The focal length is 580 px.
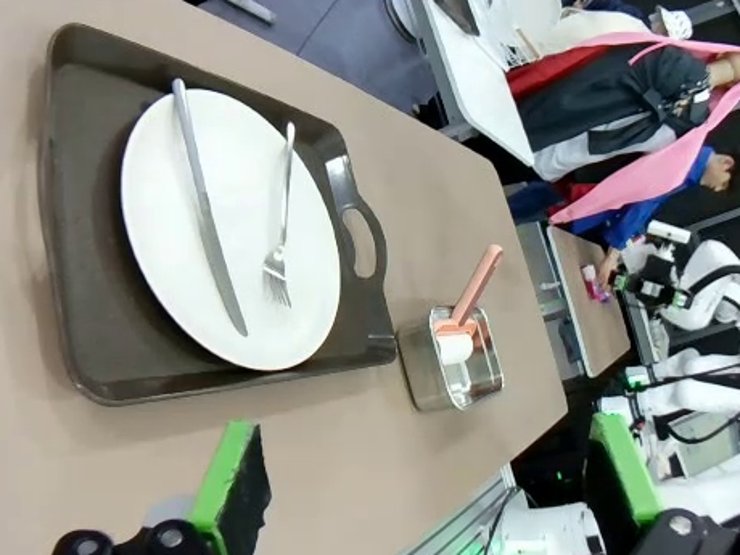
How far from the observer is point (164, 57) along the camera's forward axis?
0.449 meters

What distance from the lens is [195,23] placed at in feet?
1.812

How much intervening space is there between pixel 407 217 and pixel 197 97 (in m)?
0.404

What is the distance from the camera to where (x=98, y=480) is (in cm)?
33.2

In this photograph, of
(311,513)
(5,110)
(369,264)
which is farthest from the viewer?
(369,264)

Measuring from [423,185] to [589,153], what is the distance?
51.64 inches

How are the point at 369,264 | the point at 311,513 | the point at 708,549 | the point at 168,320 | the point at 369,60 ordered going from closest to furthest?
the point at 708,549
the point at 168,320
the point at 311,513
the point at 369,264
the point at 369,60

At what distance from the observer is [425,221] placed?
87.3 cm

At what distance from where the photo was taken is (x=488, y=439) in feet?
2.684

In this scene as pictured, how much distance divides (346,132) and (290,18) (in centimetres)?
191.6

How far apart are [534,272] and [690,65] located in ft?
3.188

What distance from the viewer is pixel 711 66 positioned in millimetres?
1768

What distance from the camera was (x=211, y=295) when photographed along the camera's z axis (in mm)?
455

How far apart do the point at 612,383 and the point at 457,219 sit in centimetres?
160.8

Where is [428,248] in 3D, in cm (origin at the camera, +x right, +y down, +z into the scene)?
(8.6, -4.3, 85.8)

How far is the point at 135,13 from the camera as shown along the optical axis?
479 mm

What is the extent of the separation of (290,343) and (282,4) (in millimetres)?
2268

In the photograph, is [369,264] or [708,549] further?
[369,264]

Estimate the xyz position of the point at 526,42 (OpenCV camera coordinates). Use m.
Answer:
(0.595, -0.910, 2.077)

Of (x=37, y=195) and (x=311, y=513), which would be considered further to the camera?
(x=311, y=513)

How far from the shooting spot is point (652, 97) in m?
1.804

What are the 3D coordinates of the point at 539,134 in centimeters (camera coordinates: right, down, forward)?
(60.1, -51.3, 198.3)
